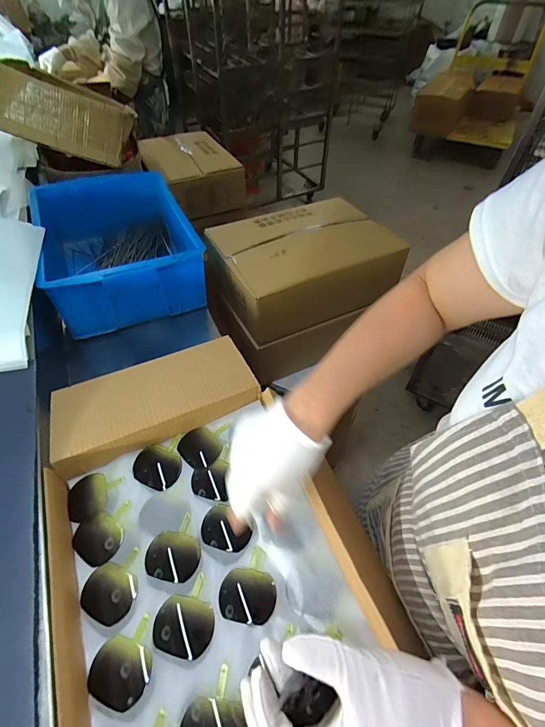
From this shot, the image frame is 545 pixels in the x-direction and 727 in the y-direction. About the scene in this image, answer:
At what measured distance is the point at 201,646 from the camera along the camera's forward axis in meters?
0.397

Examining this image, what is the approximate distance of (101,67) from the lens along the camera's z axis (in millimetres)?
1372

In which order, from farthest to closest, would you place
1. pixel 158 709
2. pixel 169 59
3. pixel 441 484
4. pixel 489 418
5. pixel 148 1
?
pixel 169 59, pixel 148 1, pixel 158 709, pixel 441 484, pixel 489 418

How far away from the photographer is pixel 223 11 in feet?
5.651

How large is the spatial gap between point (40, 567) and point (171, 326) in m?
0.521

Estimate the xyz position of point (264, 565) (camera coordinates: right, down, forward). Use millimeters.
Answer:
(-9, 225, 409)

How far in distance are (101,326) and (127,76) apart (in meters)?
1.072

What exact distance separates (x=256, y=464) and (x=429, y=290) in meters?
0.246

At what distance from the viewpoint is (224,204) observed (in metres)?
1.323

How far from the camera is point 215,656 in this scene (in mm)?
351

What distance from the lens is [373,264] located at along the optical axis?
31.69 inches

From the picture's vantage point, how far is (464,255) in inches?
13.71

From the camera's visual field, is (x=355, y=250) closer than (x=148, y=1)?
Yes

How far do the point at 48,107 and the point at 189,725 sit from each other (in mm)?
1113

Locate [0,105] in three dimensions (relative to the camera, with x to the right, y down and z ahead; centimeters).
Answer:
(-59.6, -56.4, 80.3)

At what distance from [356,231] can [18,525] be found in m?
0.802

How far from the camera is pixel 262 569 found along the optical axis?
16.03 inches

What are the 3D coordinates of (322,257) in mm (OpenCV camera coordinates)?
(108, -228, 788)

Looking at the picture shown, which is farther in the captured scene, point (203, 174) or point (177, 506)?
point (203, 174)

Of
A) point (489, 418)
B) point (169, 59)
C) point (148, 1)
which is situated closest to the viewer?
point (489, 418)

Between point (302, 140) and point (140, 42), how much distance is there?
1.192 m

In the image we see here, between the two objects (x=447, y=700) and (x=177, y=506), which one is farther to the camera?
(x=177, y=506)

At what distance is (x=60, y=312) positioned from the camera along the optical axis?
666 mm
